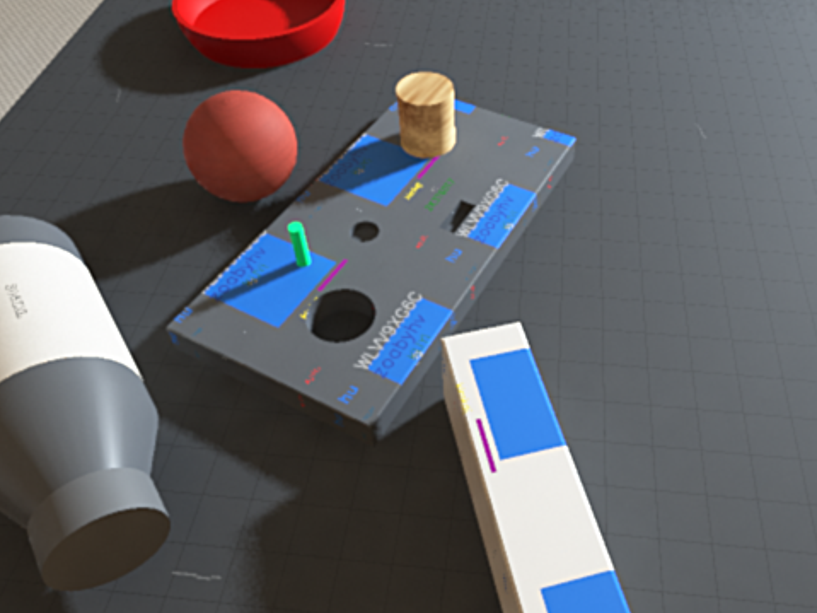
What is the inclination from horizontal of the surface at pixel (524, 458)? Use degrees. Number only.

0

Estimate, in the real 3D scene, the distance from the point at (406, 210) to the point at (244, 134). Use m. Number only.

0.065

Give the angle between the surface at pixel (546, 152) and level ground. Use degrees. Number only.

0

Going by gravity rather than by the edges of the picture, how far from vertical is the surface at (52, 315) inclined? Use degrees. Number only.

61

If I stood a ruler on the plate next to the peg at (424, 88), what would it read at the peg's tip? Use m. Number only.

0.025

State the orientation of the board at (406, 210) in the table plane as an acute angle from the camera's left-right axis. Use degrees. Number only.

59

